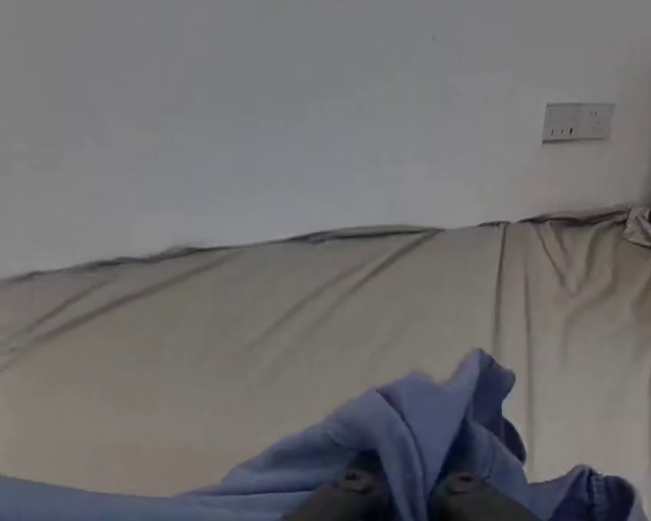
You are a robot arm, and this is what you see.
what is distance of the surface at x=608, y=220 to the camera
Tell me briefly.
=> Roughly 939 mm.
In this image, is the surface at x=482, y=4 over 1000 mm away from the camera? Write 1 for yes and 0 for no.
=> 0
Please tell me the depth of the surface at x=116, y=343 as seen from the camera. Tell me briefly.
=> That's 866 mm.
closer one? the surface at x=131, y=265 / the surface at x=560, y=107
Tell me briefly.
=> The surface at x=560, y=107 is nearer the lens.
